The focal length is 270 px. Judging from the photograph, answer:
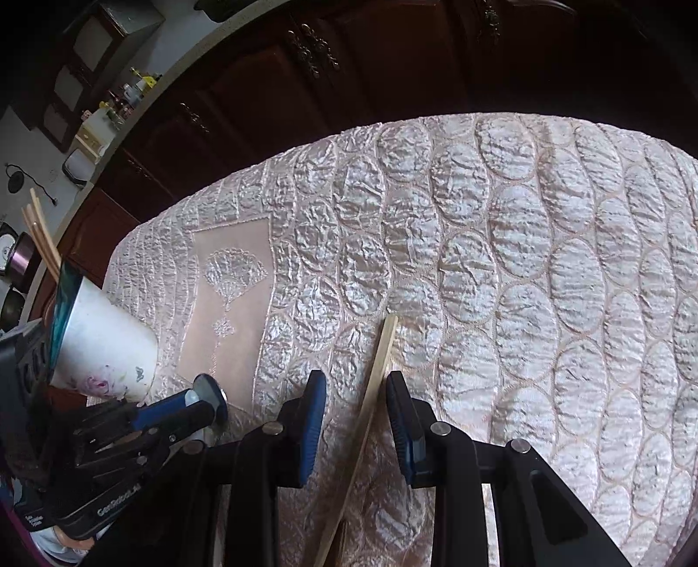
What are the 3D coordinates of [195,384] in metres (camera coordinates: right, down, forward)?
(-0.112, 0.054, 0.162)

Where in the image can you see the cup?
(105, 345)

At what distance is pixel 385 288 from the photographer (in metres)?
0.137

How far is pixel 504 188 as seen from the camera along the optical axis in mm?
105

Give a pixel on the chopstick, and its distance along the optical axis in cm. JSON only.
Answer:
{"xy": [378, 371], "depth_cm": 12.8}

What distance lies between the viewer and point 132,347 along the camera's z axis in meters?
0.192

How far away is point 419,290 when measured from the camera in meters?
0.128

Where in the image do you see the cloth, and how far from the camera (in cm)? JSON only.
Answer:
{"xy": [524, 262], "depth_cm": 10.5}

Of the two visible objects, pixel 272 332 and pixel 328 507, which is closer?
pixel 328 507

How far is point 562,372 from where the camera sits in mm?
91

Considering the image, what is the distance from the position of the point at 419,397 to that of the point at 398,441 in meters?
0.038

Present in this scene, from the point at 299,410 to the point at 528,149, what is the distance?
15.9 centimetres

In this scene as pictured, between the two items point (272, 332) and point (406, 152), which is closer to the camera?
point (406, 152)

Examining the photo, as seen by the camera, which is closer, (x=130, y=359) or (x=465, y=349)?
(x=465, y=349)

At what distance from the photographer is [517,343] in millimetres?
104

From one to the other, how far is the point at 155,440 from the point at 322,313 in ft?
0.410

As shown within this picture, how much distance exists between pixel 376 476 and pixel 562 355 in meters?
0.102

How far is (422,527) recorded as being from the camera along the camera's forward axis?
0.087 m

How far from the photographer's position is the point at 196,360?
182mm

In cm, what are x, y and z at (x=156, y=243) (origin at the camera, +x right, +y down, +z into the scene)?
(-22.2, -7.3, 23.8)
